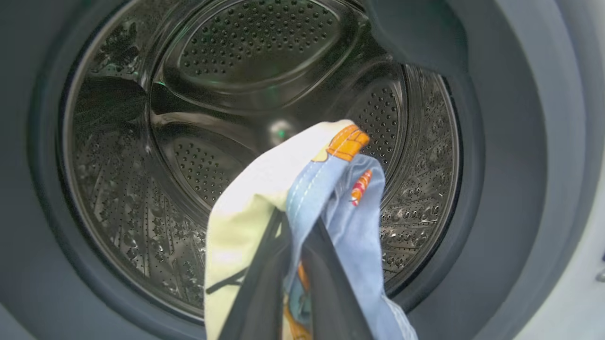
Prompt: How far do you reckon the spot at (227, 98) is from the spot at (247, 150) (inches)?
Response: 4.3 inches

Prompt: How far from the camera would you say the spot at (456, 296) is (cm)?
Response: 16.3 centimetres

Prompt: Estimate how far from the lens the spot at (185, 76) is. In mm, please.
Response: 422 millimetres

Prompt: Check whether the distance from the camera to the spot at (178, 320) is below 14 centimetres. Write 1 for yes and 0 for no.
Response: 0

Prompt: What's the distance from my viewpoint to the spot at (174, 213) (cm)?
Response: 46.4 centimetres

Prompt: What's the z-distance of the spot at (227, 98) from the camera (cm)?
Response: 43.9 centimetres

